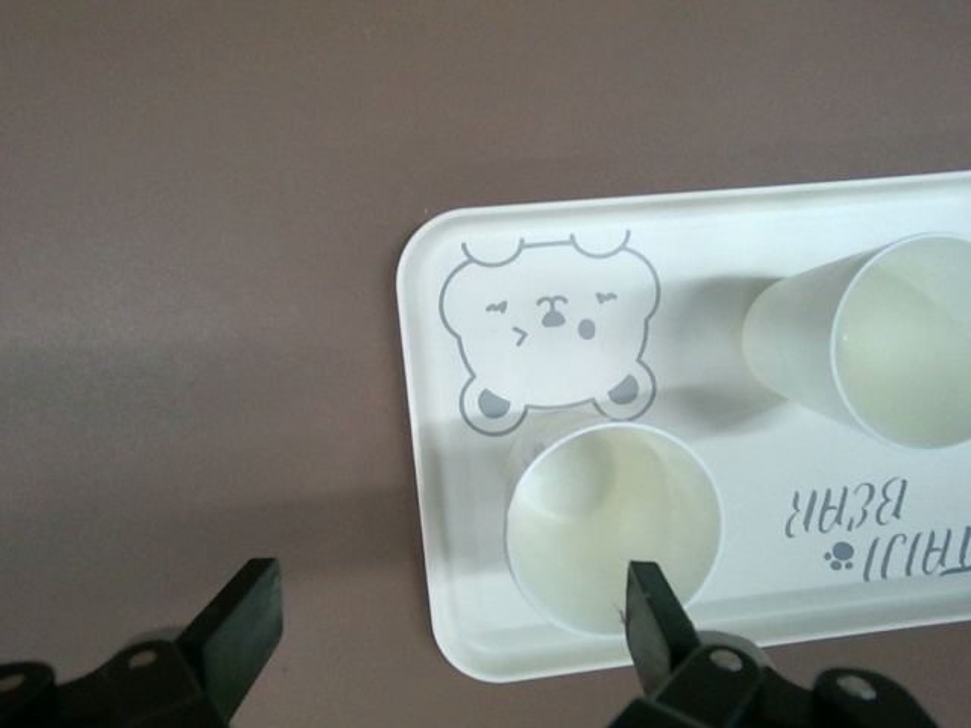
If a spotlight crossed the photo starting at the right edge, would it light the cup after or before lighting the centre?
Before

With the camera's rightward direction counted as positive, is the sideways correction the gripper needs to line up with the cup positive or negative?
Positive

